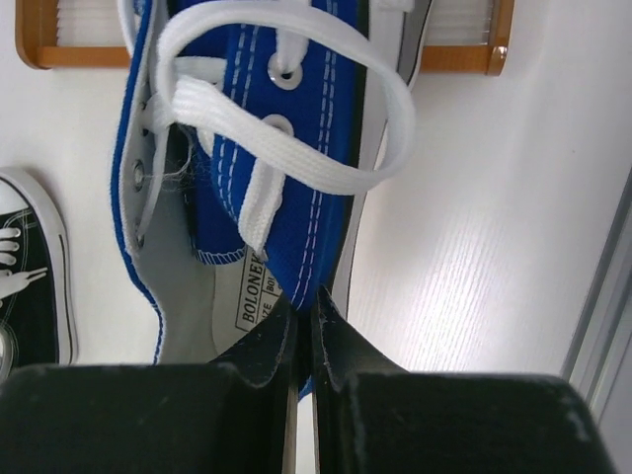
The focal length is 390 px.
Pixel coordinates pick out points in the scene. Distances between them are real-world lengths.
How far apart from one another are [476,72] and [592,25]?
97 millimetres

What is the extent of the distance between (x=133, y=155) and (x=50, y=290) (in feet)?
1.380

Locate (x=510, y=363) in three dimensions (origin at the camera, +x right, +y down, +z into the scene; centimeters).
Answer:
(17.7, 11.3, 34.9)

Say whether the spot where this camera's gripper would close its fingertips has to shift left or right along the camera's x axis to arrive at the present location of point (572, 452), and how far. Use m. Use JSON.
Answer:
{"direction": "right", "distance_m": 0.024}

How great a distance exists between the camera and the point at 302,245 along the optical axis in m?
0.127

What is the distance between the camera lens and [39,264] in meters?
0.438

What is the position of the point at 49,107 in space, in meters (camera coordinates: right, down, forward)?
(-0.315, -0.158, 0.453)

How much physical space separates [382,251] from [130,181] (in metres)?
0.280

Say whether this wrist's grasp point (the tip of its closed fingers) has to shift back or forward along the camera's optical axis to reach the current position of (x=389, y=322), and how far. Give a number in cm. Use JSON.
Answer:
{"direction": "forward", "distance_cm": 22.4}

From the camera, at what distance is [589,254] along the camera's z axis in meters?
0.326

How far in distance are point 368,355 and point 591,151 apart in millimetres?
336

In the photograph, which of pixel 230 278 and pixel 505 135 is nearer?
pixel 230 278

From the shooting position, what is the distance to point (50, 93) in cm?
45.1

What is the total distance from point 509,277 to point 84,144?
1.559 ft

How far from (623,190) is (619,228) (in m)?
0.032

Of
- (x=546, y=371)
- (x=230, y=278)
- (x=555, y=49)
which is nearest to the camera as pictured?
(x=230, y=278)

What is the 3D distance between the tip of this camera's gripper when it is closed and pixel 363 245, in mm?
230

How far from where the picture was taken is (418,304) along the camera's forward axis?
36.5 centimetres

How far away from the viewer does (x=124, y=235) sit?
11.8cm

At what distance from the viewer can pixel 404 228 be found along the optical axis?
14.26 inches

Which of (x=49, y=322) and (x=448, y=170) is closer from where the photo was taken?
(x=448, y=170)

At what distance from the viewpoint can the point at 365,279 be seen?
1.232ft

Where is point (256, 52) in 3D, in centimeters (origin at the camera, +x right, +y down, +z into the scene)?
(-1.8, -5.6, 11.5)

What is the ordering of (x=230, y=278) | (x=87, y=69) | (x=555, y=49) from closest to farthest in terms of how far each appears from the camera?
(x=230, y=278) → (x=555, y=49) → (x=87, y=69)

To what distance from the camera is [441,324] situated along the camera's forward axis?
1.185 ft

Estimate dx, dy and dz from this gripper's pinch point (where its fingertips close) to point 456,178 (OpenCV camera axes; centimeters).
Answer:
(13.0, -7.6, 19.8)

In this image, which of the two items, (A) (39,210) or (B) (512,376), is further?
(A) (39,210)
